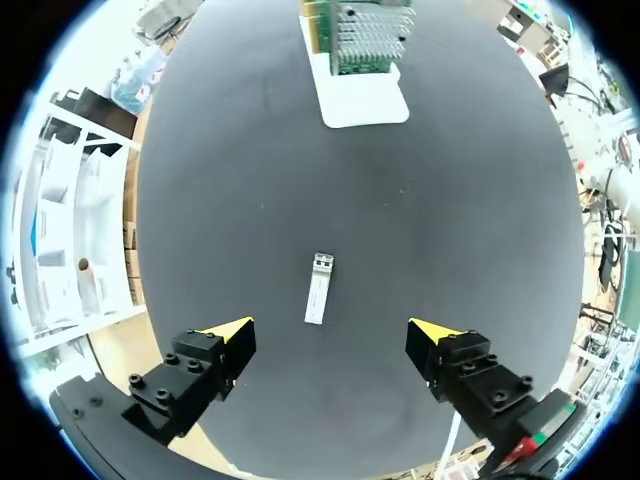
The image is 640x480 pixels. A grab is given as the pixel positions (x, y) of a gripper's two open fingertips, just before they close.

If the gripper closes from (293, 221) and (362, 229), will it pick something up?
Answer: No

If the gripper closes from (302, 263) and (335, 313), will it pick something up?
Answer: No

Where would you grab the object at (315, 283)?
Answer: [[297, 285], [341, 293]]

